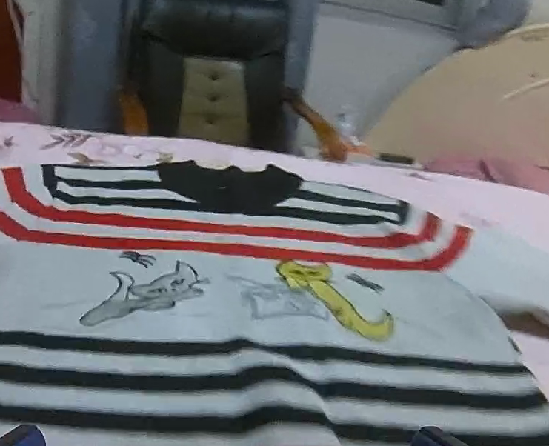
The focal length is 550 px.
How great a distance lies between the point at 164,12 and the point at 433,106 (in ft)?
3.261

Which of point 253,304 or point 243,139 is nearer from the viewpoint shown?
point 253,304

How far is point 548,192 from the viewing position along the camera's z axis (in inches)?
71.95

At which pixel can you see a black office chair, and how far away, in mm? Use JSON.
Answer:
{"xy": [214, 74], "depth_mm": 1587}

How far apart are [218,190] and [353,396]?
1.012 feet

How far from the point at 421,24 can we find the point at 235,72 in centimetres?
76.4

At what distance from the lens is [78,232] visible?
0.471 m

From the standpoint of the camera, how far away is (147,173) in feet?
1.960

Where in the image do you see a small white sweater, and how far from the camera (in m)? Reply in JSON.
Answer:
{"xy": [222, 349], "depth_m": 0.362}

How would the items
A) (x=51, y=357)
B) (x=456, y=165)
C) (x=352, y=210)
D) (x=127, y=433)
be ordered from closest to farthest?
(x=127, y=433), (x=51, y=357), (x=352, y=210), (x=456, y=165)

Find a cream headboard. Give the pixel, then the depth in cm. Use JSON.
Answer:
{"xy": [541, 97], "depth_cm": 191.1}

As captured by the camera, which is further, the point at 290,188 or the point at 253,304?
the point at 290,188

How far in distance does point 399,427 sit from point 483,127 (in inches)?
72.69

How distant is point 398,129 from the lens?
1.965m

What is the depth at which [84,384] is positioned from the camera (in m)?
0.308

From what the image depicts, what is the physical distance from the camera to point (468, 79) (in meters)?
1.881

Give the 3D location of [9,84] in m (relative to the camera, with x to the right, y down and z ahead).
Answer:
(-0.893, -0.501, 1.713)

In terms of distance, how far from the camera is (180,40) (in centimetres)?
152.9

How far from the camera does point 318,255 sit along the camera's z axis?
0.505m

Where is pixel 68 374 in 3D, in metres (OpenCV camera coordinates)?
(-0.125, 0.091, 0.312)
